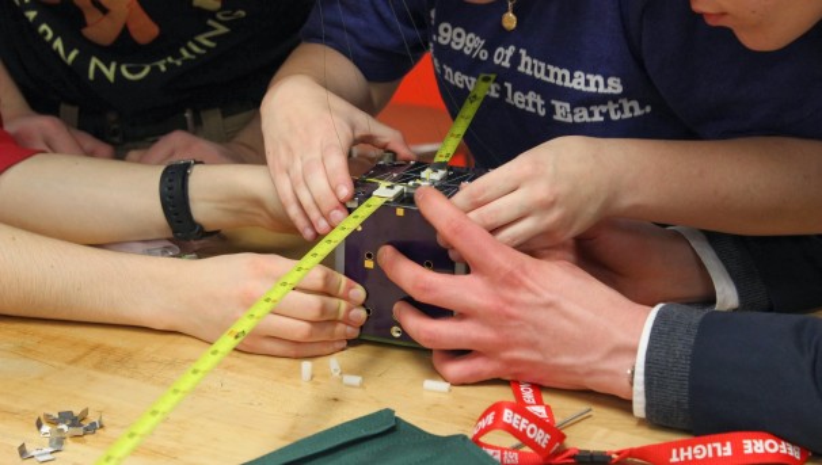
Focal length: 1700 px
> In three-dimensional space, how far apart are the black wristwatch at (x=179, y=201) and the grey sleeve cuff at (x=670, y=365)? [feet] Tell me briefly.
About 1.6 ft apart.
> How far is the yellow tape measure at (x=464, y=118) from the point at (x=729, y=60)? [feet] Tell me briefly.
Close to 0.9 ft.
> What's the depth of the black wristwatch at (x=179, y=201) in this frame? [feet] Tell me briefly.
Somewhere near 4.9 ft.
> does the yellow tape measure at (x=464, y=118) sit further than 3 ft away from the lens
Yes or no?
yes
